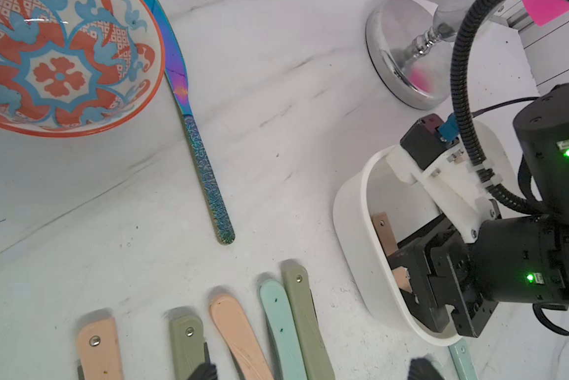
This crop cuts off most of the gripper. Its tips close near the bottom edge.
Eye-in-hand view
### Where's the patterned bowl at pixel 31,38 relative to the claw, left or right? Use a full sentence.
To bring the tool in line with the patterned bowl at pixel 31,38, nudge it left.

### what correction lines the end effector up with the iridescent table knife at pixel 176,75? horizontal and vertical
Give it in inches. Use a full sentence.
Depth aside, aligning with the iridescent table knife at pixel 176,75 needs a move of 4.1 inches to the left and 1.5 inches up.

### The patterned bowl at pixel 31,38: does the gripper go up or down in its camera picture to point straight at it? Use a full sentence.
In this camera frame, the fingers aim at the patterned bowl at pixel 31,38 once they move up.

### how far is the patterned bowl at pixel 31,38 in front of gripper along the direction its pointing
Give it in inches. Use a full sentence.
Ignoring sideways offset, the patterned bowl at pixel 31,38 is ahead of the fingertips along the gripper's axis by 7.2 inches.

